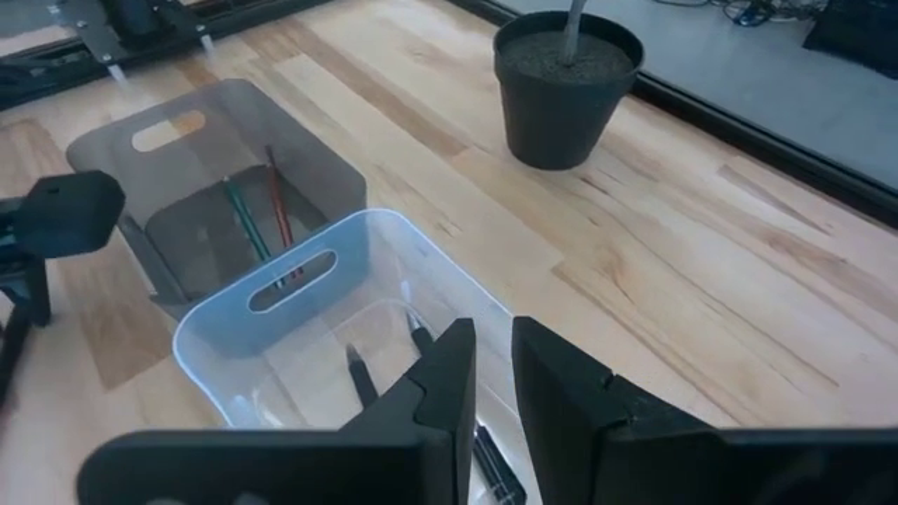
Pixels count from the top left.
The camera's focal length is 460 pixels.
Tell me if the thin stick @ (571, 28) is further right than the fingers. Reply YES or NO. YES
Report the distance the thin stick @ (571, 28) lies ahead of the fingertips along the gripper's heading. Report lengths in cm. Digits only. 30.0
